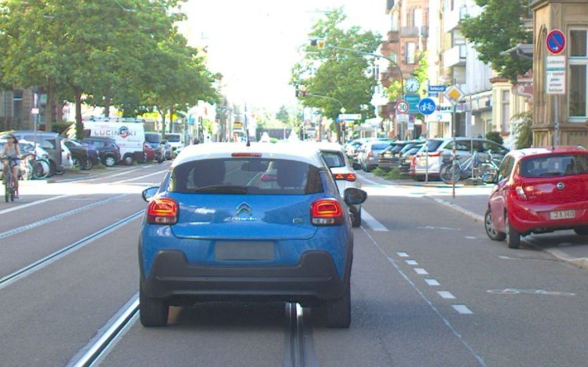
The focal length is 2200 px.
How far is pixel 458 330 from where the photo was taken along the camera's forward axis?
17.7m

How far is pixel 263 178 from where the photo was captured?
16959 mm

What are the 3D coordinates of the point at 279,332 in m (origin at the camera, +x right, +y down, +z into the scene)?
(-0.12, 1.16, 17.21)

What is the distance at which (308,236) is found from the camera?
658 inches

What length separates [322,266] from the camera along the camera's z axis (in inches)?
656

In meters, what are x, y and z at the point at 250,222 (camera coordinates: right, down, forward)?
(-0.33, 0.30, 16.73)

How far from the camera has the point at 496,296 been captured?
21918 mm

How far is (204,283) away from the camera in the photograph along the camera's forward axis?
16675 mm

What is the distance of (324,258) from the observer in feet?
54.8

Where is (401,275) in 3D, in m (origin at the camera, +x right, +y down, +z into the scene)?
(1.23, 1.03, 24.99)

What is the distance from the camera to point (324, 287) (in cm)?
1666

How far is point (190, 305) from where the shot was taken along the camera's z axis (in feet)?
56.7
